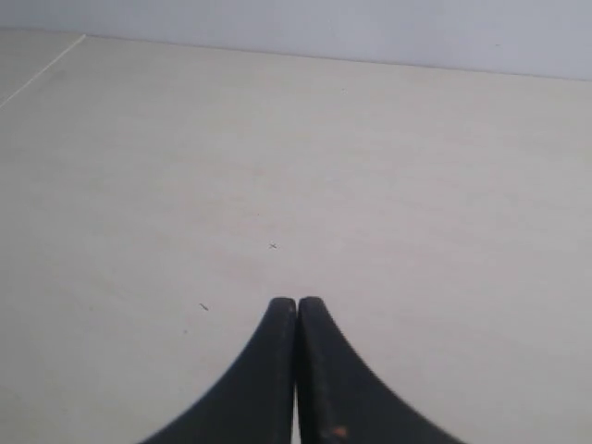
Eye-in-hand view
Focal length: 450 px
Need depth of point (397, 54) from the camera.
706 mm
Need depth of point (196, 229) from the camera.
564 mm
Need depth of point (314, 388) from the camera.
78 mm
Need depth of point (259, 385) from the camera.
76 mm
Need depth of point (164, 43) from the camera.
875 mm
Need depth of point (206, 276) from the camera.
518 mm
